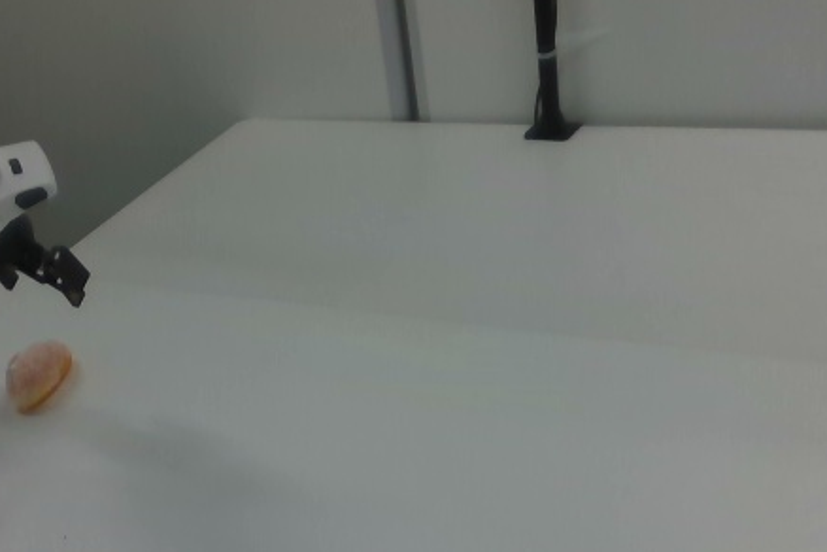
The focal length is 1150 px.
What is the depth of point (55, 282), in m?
1.271
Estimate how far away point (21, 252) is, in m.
1.220
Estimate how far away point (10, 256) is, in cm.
121.3
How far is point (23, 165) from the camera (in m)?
1.166
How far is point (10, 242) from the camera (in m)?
1.200
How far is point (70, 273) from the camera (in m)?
1.251
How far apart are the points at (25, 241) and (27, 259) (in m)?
0.029
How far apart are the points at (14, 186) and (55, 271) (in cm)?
11.8
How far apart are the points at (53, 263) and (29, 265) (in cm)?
4.1
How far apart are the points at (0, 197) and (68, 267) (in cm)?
12.9
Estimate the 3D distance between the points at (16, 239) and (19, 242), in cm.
0.8
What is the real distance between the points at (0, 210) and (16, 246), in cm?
6.5
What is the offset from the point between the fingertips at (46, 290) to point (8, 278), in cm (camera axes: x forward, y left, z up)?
0.1, 4.4, 1.3
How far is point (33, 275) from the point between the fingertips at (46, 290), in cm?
8.4
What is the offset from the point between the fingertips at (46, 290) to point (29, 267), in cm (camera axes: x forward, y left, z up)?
-8.3, 0.0, 1.9
